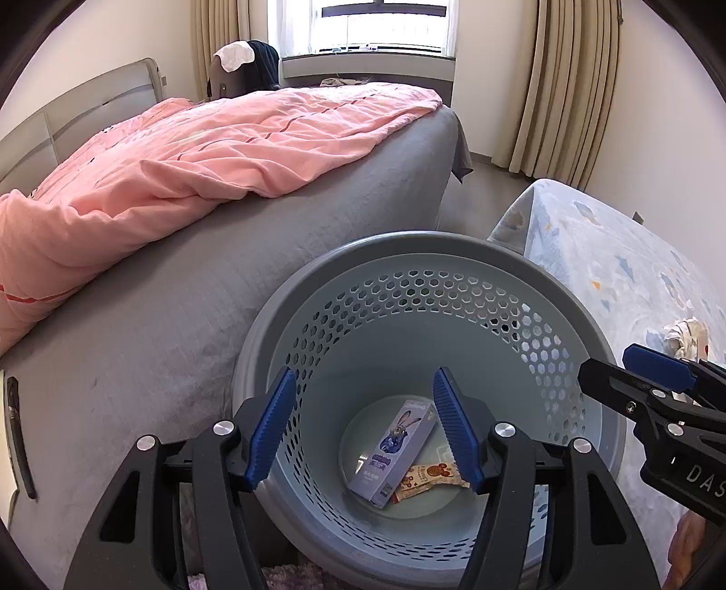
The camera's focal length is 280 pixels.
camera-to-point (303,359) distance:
22.1 cm.
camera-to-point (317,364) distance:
24.6 cm.
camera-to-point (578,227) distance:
31.0 cm.
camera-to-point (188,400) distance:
13.4 cm.
